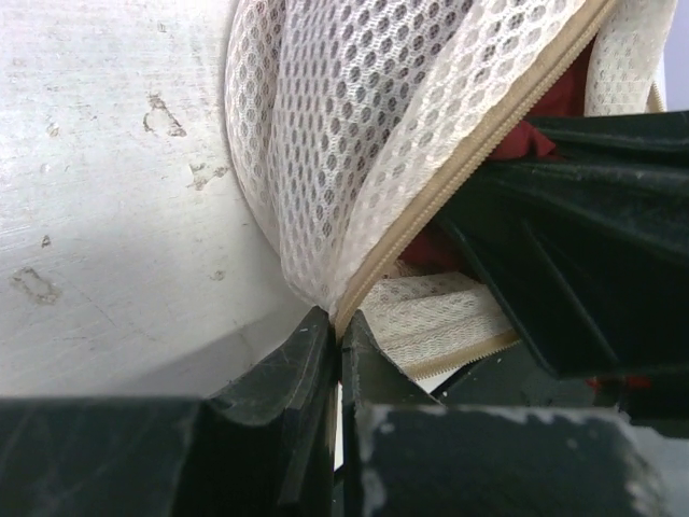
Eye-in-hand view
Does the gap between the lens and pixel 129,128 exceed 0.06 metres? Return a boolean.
true
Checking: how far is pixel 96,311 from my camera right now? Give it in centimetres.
Close to 13.2 centimetres.
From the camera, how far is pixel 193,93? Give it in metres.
It's roughly 0.150 metres from the lens.
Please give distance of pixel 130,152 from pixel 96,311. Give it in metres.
roughly 0.047 metres
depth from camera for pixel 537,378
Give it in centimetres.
30.9 centimetres, roughly.
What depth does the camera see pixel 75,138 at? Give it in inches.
It's about 5.0 inches away.
